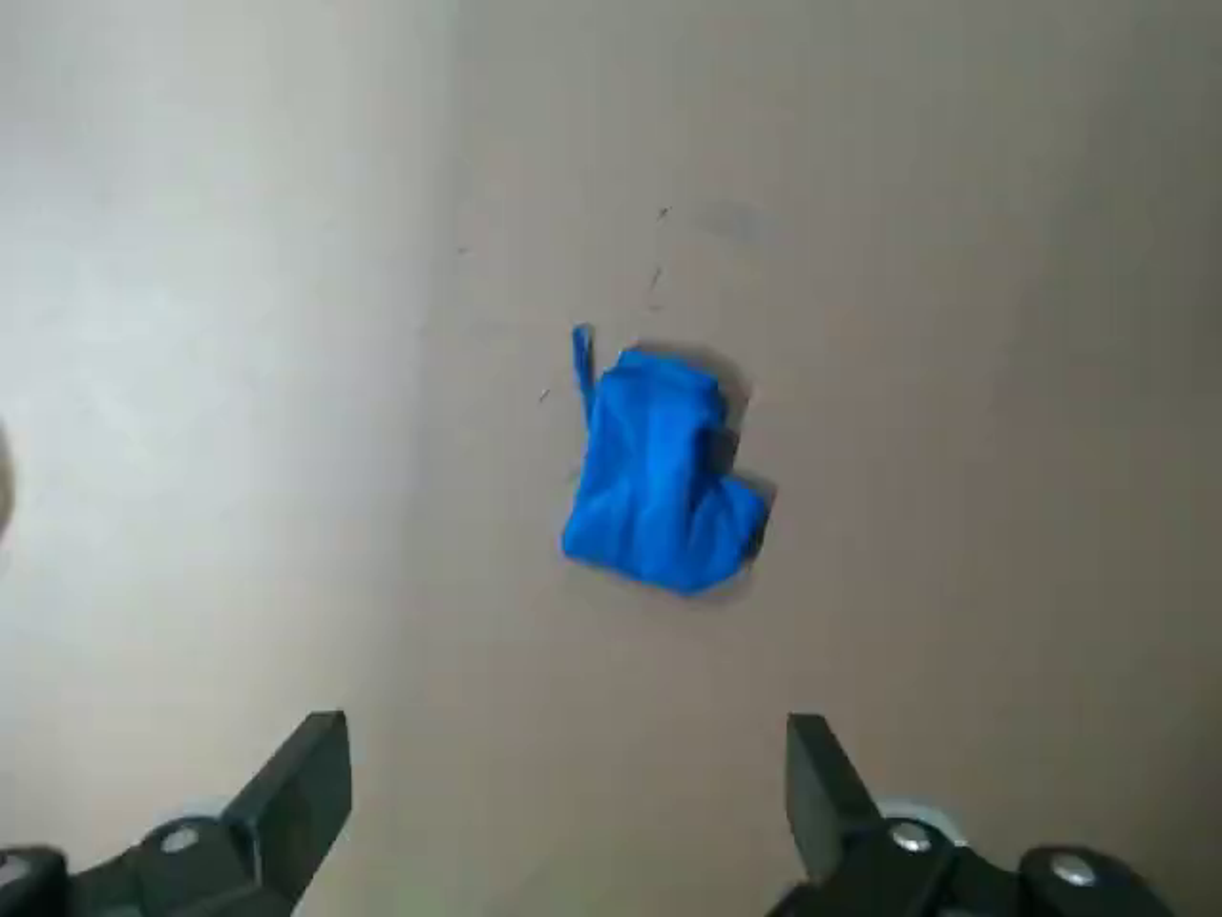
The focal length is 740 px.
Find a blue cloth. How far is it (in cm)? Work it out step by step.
Location: (663, 520)
Edge pixels: (661, 586), (673, 357)
Size in pixels = √((673 − 661)² + (586 − 357)²) = 229 px
Real size ≈ 14.8 cm
Distance from the camera = focal length × real size / size in pixels = 740 × 14.8 / 229 = 47.8 cm
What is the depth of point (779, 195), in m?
0.438
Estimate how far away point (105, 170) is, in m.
0.428
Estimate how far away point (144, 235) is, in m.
0.438
